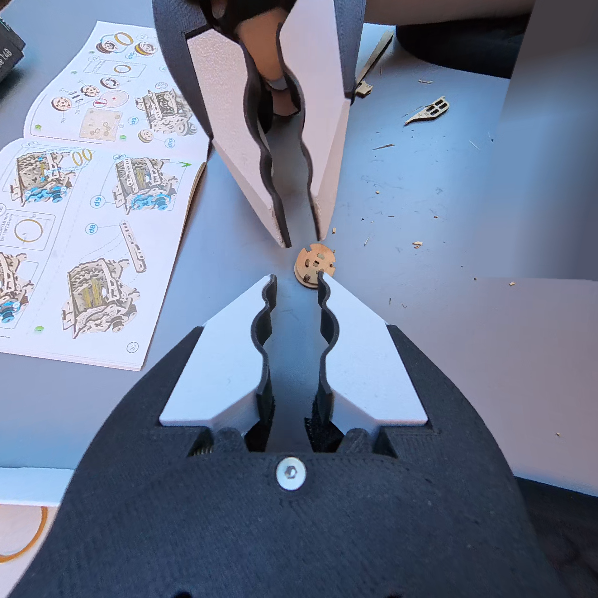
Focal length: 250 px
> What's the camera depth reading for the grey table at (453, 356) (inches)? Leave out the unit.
5.9
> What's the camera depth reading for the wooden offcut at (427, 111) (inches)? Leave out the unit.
8.4
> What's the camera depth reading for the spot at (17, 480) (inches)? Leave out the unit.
4.3
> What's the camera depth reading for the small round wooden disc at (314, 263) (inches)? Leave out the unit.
6.3
